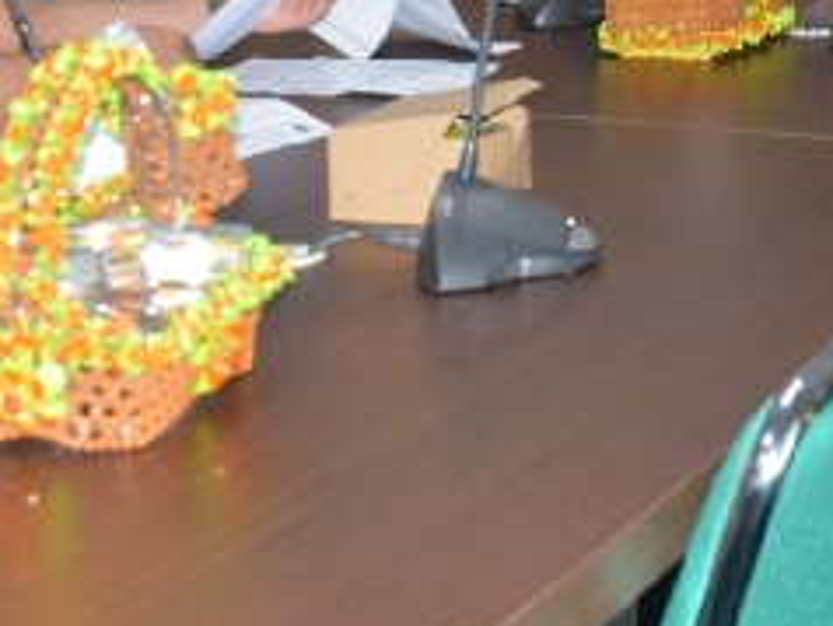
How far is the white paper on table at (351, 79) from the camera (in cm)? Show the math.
Opposite edges: (228, 73), (471, 73)
Actual span ≈ 28.5 cm
Span in pixels = 471 − 228 = 243 px
Focal length ≈ 2300 px
Depth = focal length × actual span ÷ span in pixels = 2300 × 28.5 ÷ 243 = 269.8 cm
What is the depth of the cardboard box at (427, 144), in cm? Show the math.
Opposite edges: (327, 179), (530, 139)
Actual span ≈ 17.9 cm
Span in pixels = √((530 − 327)² + (179 − 139)²) = 207 px
Depth = focal length × actual span ÷ span in pixels = 2300 × 17.9 ÷ 207 = 198.9 cm
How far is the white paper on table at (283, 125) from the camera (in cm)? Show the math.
Opposite edges: (235, 148), (329, 124)
Actual span ≈ 10.2 cm
Span in pixels = √((329 − 235)² + (148 − 124)²) = 97 px
Depth = focal length × actual span ÷ span in pixels = 2300 × 10.2 ÷ 97 = 241.9 cm
